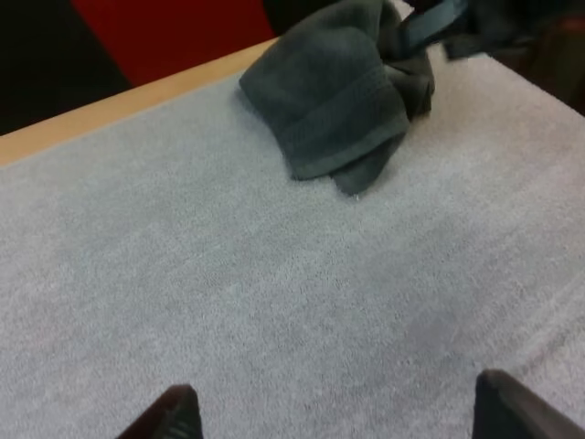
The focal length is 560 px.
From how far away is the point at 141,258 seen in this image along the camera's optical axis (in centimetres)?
48.3

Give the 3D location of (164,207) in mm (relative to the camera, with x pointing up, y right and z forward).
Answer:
(21, -131, 519)

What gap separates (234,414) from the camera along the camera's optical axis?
40.8 cm

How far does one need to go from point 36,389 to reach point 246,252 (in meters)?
0.193

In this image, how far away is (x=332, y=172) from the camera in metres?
0.542

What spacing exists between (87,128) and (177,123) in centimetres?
9.3

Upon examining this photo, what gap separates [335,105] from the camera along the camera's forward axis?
21.06 inches

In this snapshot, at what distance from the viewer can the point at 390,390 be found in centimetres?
42.3

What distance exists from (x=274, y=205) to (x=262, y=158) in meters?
0.066

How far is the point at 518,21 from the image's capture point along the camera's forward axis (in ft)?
1.209

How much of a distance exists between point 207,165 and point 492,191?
0.283 meters

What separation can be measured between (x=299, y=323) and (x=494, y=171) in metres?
0.266

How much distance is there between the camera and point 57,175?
0.540 meters

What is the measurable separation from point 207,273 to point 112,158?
0.170 m

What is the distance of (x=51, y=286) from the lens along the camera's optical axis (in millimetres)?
463

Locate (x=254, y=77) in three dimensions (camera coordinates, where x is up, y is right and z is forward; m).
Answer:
(0.155, -0.052, 0.567)

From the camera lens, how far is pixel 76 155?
1.822 feet

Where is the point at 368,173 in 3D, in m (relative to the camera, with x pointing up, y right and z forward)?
(0.053, 0.060, 0.522)
